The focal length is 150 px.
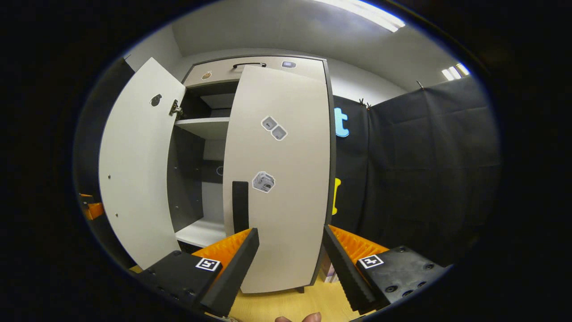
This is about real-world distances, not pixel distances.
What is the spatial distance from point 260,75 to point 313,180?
0.383 meters

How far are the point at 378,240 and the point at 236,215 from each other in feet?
3.675

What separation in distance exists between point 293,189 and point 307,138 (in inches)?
6.00

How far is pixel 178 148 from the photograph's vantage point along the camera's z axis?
408mm

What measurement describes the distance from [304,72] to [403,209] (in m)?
1.061

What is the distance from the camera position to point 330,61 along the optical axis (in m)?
1.630

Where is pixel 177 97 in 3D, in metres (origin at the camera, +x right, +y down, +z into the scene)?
(-0.362, -0.252, 0.318)

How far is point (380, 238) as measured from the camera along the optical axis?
2.593 ft

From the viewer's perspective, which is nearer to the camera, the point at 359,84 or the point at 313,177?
the point at 313,177

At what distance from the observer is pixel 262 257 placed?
0.323 meters

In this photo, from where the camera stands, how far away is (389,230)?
0.739 metres

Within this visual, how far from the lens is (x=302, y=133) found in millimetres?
359

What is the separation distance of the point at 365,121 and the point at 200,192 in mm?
1419

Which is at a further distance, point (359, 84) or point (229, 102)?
point (359, 84)

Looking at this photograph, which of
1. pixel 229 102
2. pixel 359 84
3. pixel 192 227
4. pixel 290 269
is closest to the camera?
pixel 290 269

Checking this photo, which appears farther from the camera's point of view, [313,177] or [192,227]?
[192,227]

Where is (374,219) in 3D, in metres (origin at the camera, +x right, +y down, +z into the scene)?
(0.704, 0.499, 0.910)

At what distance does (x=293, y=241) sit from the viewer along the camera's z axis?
1.107 ft

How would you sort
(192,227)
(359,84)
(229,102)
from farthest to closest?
(359,84), (229,102), (192,227)

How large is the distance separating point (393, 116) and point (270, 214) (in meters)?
1.201

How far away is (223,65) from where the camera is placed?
359 mm

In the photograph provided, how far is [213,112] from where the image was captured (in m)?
0.641

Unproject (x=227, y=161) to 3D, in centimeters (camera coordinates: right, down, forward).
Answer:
(-14.2, -0.8, 31.9)
